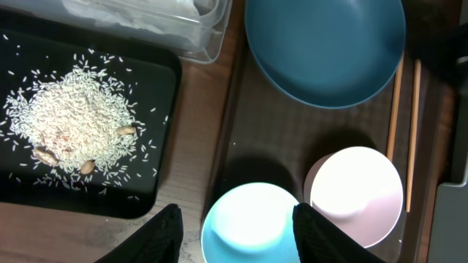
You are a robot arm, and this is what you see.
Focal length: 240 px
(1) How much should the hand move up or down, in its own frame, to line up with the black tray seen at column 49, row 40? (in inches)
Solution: Up: 1.9 in
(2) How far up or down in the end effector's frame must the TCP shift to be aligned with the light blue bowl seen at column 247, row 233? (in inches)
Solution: Down: 6.8 in
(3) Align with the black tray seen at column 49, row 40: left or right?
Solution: Left
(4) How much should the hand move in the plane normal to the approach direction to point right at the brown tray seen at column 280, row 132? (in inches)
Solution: Right: 2.3 in; down: 2.6 in
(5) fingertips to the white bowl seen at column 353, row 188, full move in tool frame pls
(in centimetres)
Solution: Right: 15.9 cm; down: 13.7 cm; forward: 18.3 cm
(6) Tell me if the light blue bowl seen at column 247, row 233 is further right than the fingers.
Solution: Yes
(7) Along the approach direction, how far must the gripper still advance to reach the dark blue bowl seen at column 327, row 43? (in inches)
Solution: 10.9 in
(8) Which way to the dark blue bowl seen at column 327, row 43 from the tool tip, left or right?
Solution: Right
